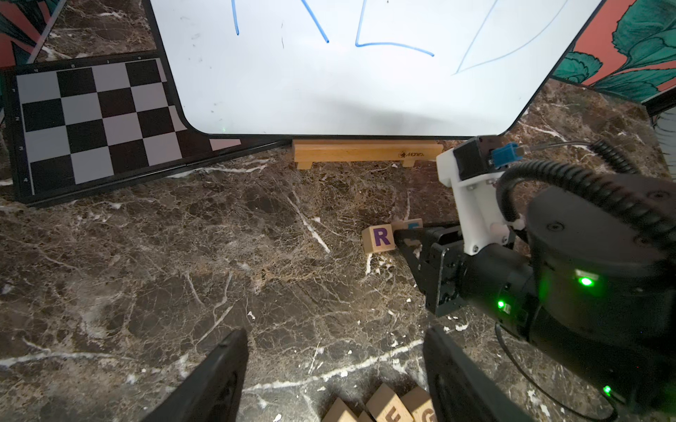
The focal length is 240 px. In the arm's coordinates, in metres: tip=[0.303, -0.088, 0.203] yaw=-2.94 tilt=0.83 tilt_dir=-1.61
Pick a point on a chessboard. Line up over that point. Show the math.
Chessboard: at (97, 130)
Where the gripper would land: (291, 309)
Error right in the image ≈ -0.210 m
Error up in the image ≈ 0.166 m
Image right, in the arm's axes = (cos(yaw), sin(yaw)) = (cos(-2.94), sin(-2.94)) = (-0.980, -0.200)
Image up, in the arm's axes = (-sin(yaw), cos(yaw)) = (0.200, -0.980)
Move = error right × image right + error up × image up = -0.210 × (-0.980, -0.200) + 0.166 × (0.200, -0.980) = (0.239, -0.121) m
Goal = tip + move = (0.303, -0.088) + (0.239, -0.121) = (0.542, -0.209) m
Distance to move = √(0.239² + (-0.121)²) = 0.268 m
Lined up already (within 0.02 m)? 0.268 ≥ 0.02, so no
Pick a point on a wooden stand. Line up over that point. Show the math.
Wooden stand: at (311, 150)
Where the gripper would land: (291, 309)
Error right in the image ≈ 0.009 m
Error up in the image ≈ 0.156 m
Image right, in the arm's axes = (cos(yaw), sin(yaw)) = (cos(-2.94), sin(-2.94)) = (-0.980, -0.200)
Image up, in the arm's axes = (-sin(yaw), cos(yaw)) = (0.200, -0.980)
Move = error right × image right + error up × image up = 0.009 × (-0.980, -0.200) + 0.156 × (0.200, -0.980) = (0.022, -0.155) m
Goal = tip + move = (0.303, -0.088) + (0.022, -0.155) = (0.325, -0.243) m
Distance to move = √(0.022² + (-0.155)²) = 0.157 m
Lined up already (within 0.02 m)? 0.157 ≥ 0.02, so no
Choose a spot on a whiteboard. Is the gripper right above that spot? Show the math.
Whiteboard: at (301, 68)
Where the gripper would land: (291, 309)
Error right in the image ≈ -0.011 m (measured parallel to the ground, though from here the point appears right of the landing spot)
Error up in the image ≈ 0.202 m
Image right, in the arm's axes = (cos(yaw), sin(yaw)) = (cos(-2.94), sin(-2.94)) = (-0.980, -0.200)
Image up, in the arm's axes = (-sin(yaw), cos(yaw)) = (0.200, -0.980)
Move = error right × image right + error up × image up = -0.011 × (-0.980, -0.200) + 0.202 × (0.200, -0.980) = (0.051, -0.196) m
Goal = tip + move = (0.303, -0.088) + (0.051, -0.196) = (0.354, -0.284) m
Distance to move = √(0.051² + (-0.196)²) = 0.203 m
Lined up (within 0.02 m)? 0.203 ≥ 0.02, so no
